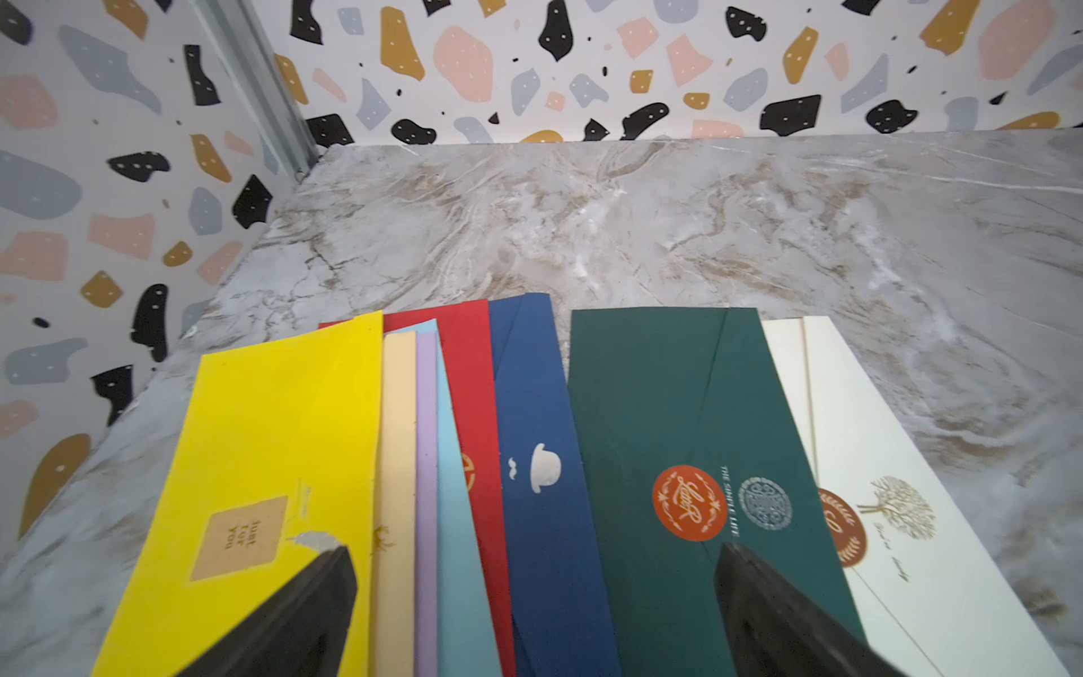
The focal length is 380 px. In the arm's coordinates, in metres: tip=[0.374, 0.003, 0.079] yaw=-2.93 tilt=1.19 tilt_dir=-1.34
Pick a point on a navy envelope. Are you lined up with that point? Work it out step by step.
Navy envelope: pixel (562, 621)
Spot straight below the gripper: (544, 611)
Offset right in the image ~ 0.006 m
Offset up in the image ~ -0.003 m
Image right, in the arm's axes = (cos(yaw), sin(yaw)) = (cos(-2.93), sin(-2.93)) = (-0.978, -0.210)
Image up, in the arm's axes = (-sin(yaw), cos(yaw)) = (0.210, -0.978)
Move = offset right * image right + offset up * image up = 0.006 * (-0.978, -0.210) + (-0.003) * (0.210, -0.978) = (-0.006, 0.002) m
Goal = tip + move = (0.374, 0.003) + (-0.006, 0.002) = (0.368, 0.005) m
Distance to move = sqrt((-0.006)**2 + 0.002**2) = 0.006 m
Lined up (within 0.02 m)? 0.006 < 0.02, so yes
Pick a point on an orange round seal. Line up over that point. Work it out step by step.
Orange round seal: pixel (690, 499)
Spot straight below the gripper: (544, 611)
Offset right in the image ~ 0.064 m
Offset up in the image ~ 0.037 m
Image right, in the arm's axes = (cos(yaw), sin(yaw)) = (cos(-2.93), sin(-2.93)) = (-0.978, -0.210)
Image up, in the arm's axes = (-sin(yaw), cos(yaw)) = (0.210, -0.978)
Move = offset right * image right + offset up * image up = 0.064 * (-0.978, -0.210) + 0.037 * (0.210, -0.978) = (-0.055, -0.050) m
Goal = tip + move = (0.374, 0.003) + (-0.055, -0.050) = (0.319, -0.047) m
Distance to move = sqrt((-0.055)**2 + (-0.050)**2) = 0.074 m
Lined up to begin with (within 0.02 m)? 0.074 >= 0.02, so no
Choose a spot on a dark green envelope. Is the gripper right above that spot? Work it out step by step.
Dark green envelope: pixel (674, 386)
Spot straight below the gripper: (544, 611)
Offset right in the image ~ 0.071 m
Offset up in the image ~ 0.093 m
Image right, in the arm's axes = (cos(yaw), sin(yaw)) = (cos(-2.93), sin(-2.93)) = (-0.978, -0.210)
Image up, in the arm's axes = (-sin(yaw), cos(yaw)) = (0.210, -0.978)
Move = offset right * image right + offset up * image up = 0.071 * (-0.978, -0.210) + 0.093 * (0.210, -0.978) = (-0.050, -0.106) m
Goal = tip + move = (0.374, 0.003) + (-0.050, -0.106) = (0.324, -0.103) m
Distance to move = sqrt((-0.050)**2 + (-0.106)**2) = 0.117 m
Lined up (within 0.02 m)? 0.117 >= 0.02, so no
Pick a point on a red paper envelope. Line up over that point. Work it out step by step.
Red paper envelope: pixel (464, 318)
Spot straight below the gripper: (544, 611)
Offset right in the image ~ -0.047 m
Offset up in the image ~ 0.145 m
Image right, in the arm's axes = (cos(yaw), sin(yaw)) = (cos(-2.93), sin(-2.93)) = (-0.978, -0.210)
Image up, in the arm's axes = (-sin(yaw), cos(yaw)) = (0.210, -0.978)
Move = offset right * image right + offset up * image up = -0.047 * (-0.978, -0.210) + 0.145 * (0.210, -0.978) = (0.076, -0.132) m
Goal = tip + move = (0.374, 0.003) + (0.076, -0.132) = (0.450, -0.129) m
Distance to move = sqrt(0.076**2 + (-0.132)**2) = 0.152 m
Lined up to begin with (within 0.02 m)? 0.152 >= 0.02, so no
